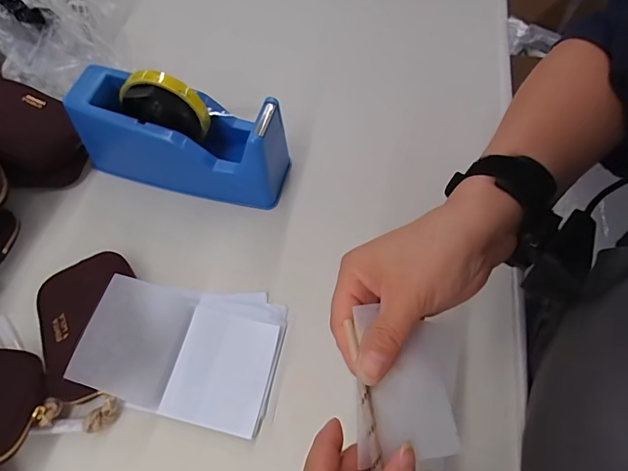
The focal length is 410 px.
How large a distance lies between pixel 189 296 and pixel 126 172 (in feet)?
0.530

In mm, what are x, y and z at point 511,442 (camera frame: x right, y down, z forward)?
(156, 164, 343)

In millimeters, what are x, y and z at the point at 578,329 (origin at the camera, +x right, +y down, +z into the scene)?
(167, 59, 272)

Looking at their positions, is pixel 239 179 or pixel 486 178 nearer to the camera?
pixel 486 178

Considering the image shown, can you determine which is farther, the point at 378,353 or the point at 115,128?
the point at 115,128

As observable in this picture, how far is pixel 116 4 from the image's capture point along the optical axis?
55.3 centimetres

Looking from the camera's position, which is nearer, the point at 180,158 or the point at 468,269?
the point at 468,269

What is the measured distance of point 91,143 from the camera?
15.84 inches

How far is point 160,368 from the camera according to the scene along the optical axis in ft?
1.077

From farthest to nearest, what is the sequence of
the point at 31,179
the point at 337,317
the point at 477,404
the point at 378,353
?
1. the point at 31,179
2. the point at 477,404
3. the point at 337,317
4. the point at 378,353

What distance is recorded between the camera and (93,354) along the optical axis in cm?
31.0

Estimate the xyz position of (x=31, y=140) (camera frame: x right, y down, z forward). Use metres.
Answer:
(-0.270, -0.090, 0.381)

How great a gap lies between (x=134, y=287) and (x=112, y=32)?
395mm

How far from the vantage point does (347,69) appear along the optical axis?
0.778 m

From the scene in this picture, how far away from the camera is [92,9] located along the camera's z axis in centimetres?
52.5

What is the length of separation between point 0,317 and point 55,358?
87 mm

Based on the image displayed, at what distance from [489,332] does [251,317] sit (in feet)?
0.683

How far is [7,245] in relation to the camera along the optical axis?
0.382m

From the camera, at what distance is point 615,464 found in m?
0.219

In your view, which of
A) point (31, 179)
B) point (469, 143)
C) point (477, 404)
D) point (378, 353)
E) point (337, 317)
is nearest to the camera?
point (378, 353)

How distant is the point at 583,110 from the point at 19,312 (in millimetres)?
485

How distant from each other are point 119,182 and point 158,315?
0.559ft

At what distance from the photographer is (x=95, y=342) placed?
0.313 m
